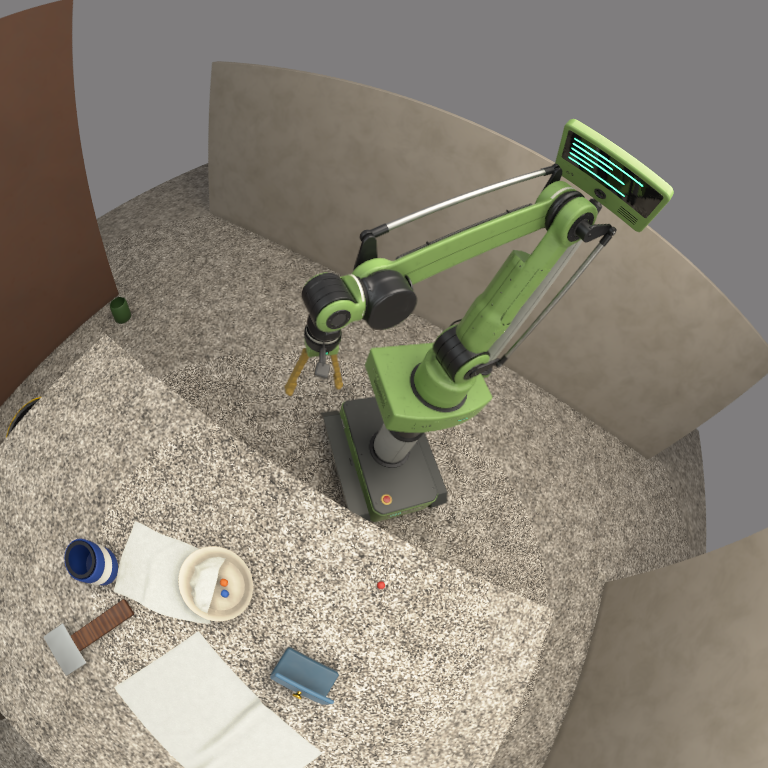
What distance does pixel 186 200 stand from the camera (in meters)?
2.806

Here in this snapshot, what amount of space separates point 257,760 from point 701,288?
2.743m

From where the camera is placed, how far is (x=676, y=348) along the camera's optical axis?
1.723 m

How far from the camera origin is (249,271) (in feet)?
7.979

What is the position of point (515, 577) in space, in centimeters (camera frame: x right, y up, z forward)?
(71.0, -104.5, 165.8)

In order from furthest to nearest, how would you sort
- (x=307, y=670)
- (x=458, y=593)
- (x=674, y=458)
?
(x=674, y=458), (x=458, y=593), (x=307, y=670)

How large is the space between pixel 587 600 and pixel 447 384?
1.763m

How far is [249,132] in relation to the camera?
79.25 inches

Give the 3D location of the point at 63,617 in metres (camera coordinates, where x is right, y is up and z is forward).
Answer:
(-0.895, -0.652, 0.558)

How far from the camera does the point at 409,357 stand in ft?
3.969

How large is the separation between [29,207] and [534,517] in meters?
3.313

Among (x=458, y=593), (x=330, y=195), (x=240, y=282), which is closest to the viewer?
(x=458, y=593)

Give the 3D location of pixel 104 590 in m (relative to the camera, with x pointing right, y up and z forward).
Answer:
(-0.767, -0.567, 0.657)

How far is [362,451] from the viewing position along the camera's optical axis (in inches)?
63.74

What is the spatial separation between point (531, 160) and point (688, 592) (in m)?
2.306

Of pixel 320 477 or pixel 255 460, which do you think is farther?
pixel 320 477

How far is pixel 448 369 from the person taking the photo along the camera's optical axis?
3.282 ft

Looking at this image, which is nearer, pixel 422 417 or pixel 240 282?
pixel 422 417

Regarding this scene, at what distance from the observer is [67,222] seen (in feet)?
4.347

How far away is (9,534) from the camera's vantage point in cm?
60.3

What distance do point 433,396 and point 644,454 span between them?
2.450 m

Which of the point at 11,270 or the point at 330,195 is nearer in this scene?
the point at 11,270

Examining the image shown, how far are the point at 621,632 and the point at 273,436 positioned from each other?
221.3 cm
